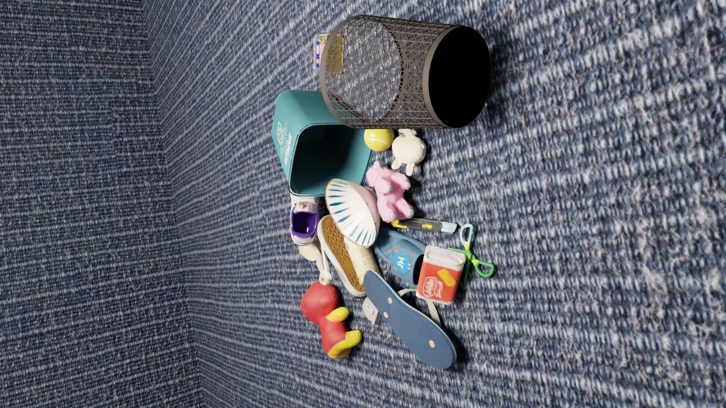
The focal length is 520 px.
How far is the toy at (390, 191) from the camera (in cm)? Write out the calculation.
Edge pixels: (378, 160), (402, 219)
Physical size across the line of sight ≈ 13.9 cm
Apparent size = √((402 − 378)² + (219 − 160)²) = 64 px
Distance = focal length × physical size / apparent size = 520 × 13.9 / 64 = 112.9 cm
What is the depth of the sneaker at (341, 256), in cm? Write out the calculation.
Edge pixels: (324, 216), (356, 296)
Physical size across the line of sight ≈ 22.1 cm
Apparent size = √((356 − 324)² + (296 − 216)²) = 86 px
Distance = focal length × physical size / apparent size = 520 × 22.1 / 86 = 133.6 cm
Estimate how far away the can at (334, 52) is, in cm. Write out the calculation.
Edge pixels: (328, 33), (328, 73)
Physical size across the line of sight ≈ 9.7 cm
Apparent size = 73 − 33 = 40 px
Distance = focal length × physical size / apparent size = 520 × 9.7 / 40 = 126.1 cm
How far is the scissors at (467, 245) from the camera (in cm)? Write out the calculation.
Edge pixels: (465, 223), (488, 278)
Physical size across the line of sight ≈ 11.1 cm
Apparent size = √((488 − 465)² + (278 − 223)²) = 60 px
Distance = focal length × physical size / apparent size = 520 × 11.1 / 60 = 96.2 cm
